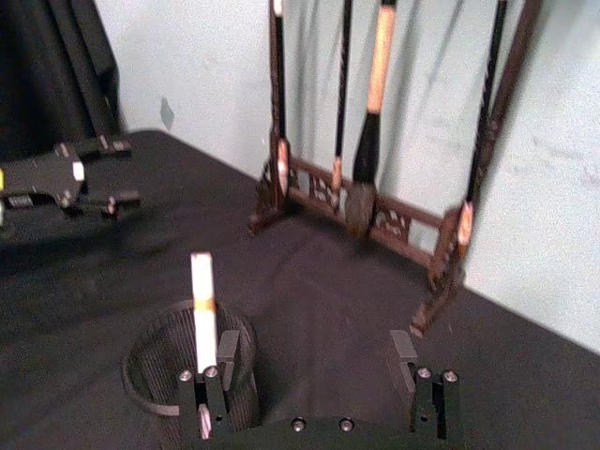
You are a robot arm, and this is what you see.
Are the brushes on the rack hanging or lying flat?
Hanging, tips down
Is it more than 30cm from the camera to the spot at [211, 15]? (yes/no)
yes
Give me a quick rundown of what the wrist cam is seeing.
A dark wooden rack with several brushes hanging from it stands on a black-covered surface against a pale wall. In front is a black mesh cup with a long white item in it, close to the gripper fingers. Part of another dark robotic gripper shows at the left edge.
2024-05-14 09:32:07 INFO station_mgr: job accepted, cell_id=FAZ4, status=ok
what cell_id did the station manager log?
FAZ4
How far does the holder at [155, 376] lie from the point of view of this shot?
roughly 27.1cm
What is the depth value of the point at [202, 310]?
roughly 26.5cm
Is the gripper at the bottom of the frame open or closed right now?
It's open, with a clear gap between the two fingers.
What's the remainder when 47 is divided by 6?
5
